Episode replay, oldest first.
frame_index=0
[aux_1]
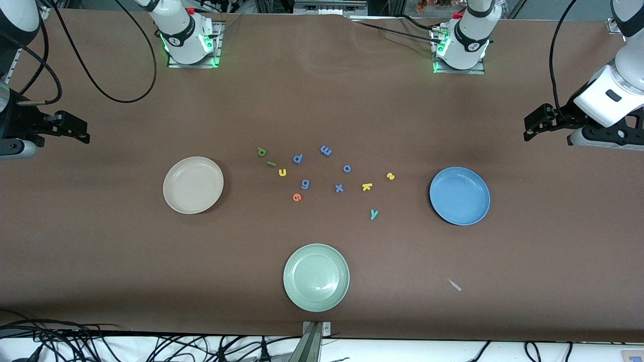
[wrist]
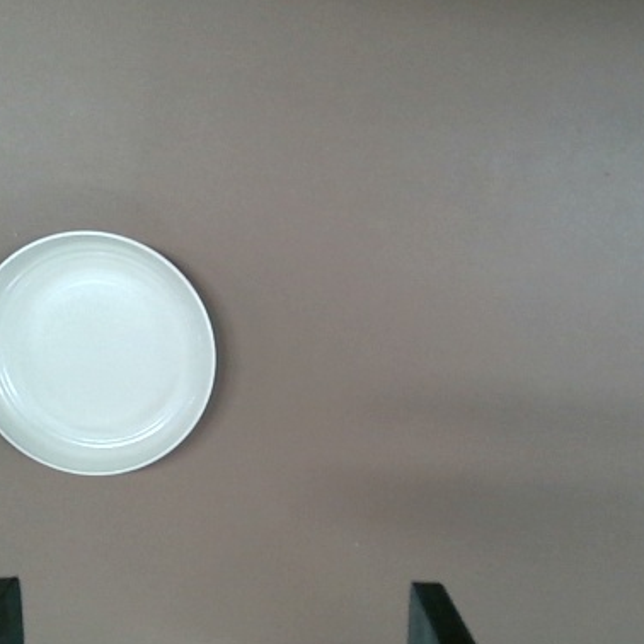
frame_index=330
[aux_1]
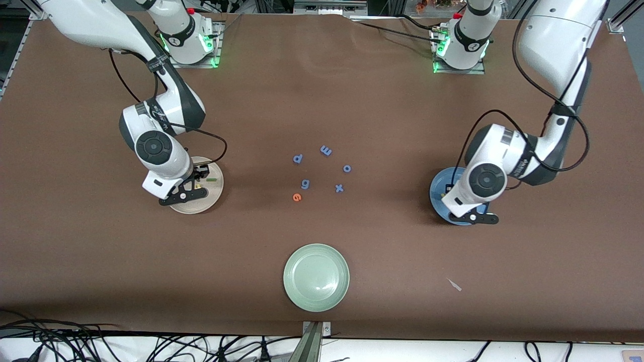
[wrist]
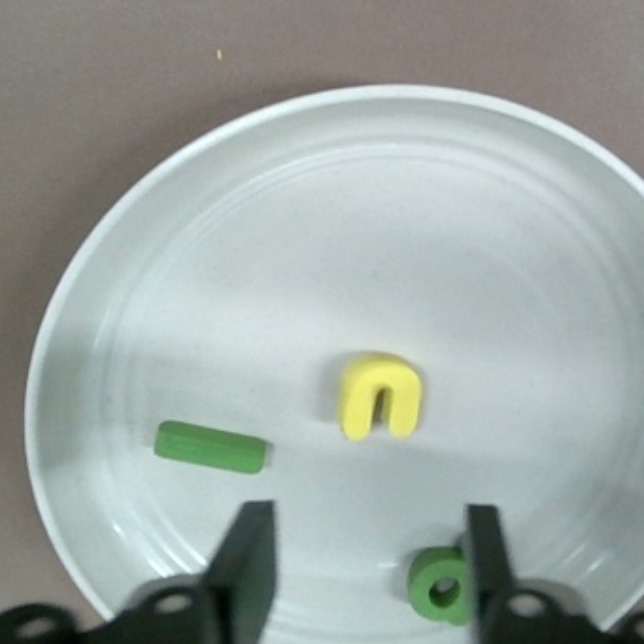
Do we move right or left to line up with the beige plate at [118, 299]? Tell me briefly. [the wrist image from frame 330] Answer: Left!
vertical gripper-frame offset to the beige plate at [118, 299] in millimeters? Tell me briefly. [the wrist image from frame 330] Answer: Just 51 millimeters up.
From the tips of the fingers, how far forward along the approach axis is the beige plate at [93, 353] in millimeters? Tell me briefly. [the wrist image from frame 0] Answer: Close to 386 millimeters.
